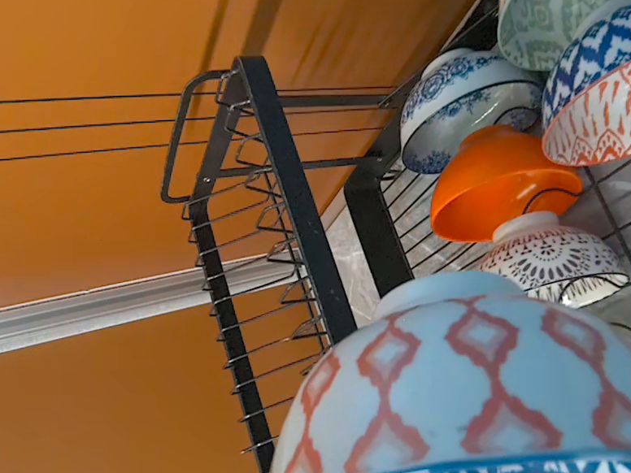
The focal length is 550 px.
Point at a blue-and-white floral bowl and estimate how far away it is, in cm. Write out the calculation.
Location: (474, 93)
Edges: (402, 132), (524, 71)
Apparent size = √((524 − 402)² + (132 − 71)²) = 136 px
Physical size ≈ 9.3 cm
Depth = focal length × physical size / apparent size = 550 × 9.3 / 136 = 37.6 cm
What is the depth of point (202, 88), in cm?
48.9
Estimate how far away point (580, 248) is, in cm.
35.7
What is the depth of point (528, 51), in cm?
37.3
